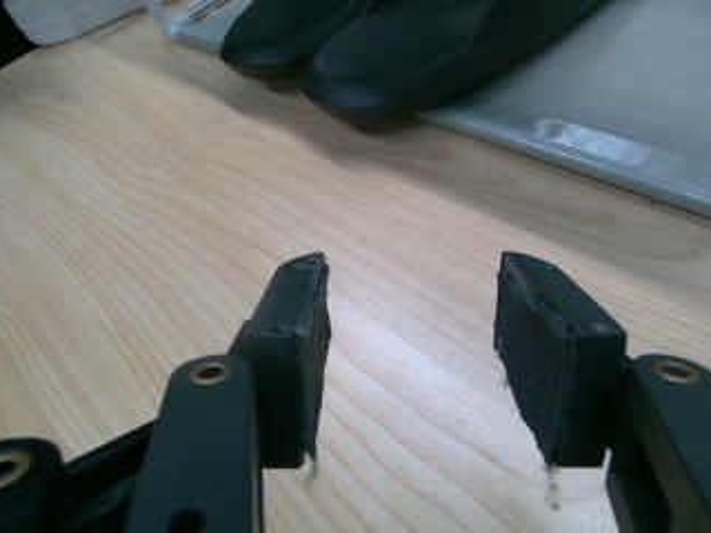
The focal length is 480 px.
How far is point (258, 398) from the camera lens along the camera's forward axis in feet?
0.248

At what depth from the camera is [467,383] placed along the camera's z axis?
0.554 feet

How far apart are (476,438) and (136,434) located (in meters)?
0.116

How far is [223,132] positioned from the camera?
0.310 m

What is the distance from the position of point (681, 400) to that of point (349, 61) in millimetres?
228

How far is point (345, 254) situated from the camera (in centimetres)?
22.0

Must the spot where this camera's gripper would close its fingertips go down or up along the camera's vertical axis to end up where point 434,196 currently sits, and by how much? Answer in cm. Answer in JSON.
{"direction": "up", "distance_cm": 4.2}

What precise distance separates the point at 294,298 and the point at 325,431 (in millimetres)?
102

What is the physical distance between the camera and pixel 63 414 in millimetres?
208

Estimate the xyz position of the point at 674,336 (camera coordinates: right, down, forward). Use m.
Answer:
(0.109, 0.024, 0.160)

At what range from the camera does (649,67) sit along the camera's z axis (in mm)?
237

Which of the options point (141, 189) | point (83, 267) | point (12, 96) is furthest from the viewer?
point (12, 96)

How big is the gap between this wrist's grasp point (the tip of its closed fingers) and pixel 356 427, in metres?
0.077

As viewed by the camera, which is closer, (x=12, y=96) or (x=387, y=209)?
(x=387, y=209)

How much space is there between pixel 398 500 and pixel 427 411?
30mm

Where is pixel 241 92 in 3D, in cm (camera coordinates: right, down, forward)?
(-7.8, -12.0, 33.5)

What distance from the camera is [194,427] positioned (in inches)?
2.40

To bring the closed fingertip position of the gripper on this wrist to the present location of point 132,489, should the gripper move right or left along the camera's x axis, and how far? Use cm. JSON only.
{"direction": "left", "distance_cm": 4.3}

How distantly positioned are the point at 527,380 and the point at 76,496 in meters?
0.075

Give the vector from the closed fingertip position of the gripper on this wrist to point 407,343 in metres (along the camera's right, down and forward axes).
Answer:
(0.007, 0.021, 0.073)

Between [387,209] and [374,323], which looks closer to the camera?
[374,323]

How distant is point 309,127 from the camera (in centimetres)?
28.8

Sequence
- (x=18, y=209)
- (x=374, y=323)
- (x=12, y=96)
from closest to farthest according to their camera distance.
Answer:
(x=374, y=323), (x=18, y=209), (x=12, y=96)

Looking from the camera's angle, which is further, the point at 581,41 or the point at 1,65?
the point at 1,65

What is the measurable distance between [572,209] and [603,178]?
0.067ft

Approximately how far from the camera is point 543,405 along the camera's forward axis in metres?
0.084

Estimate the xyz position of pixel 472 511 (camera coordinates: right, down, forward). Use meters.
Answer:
(0.036, 0.075, 0.144)
